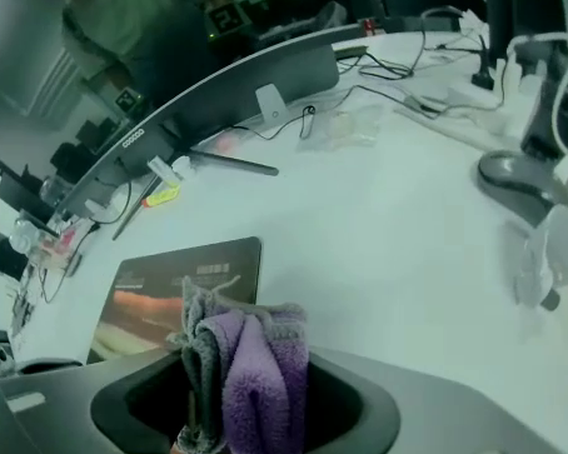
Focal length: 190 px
Which one is closer to the lens, the point at (252, 270) or the bunched purple-and-grey fluffy cloth at (252, 389), in this image?
=> bunched purple-and-grey fluffy cloth at (252, 389)
Which one is closer to the lens, the point at (193, 208) or the point at (324, 95), in this image?
=> point at (193, 208)
Which one is closer to the lens, the point at (123, 365) or the point at (144, 315), in this image?
=> point at (123, 365)
Which one is closer to the lens, the point at (404, 259) or the point at (384, 114), in this image?
=> point at (404, 259)
I need the actual distance from the bunched purple-and-grey fluffy cloth at (252, 389) to the point at (193, 208), not the on-screen one. Use centimeters. Digits only.
=> 23.0
Can you measure the point at (252, 270) to the point at (144, 315) in centimeters? Digits only.
=> 13.1
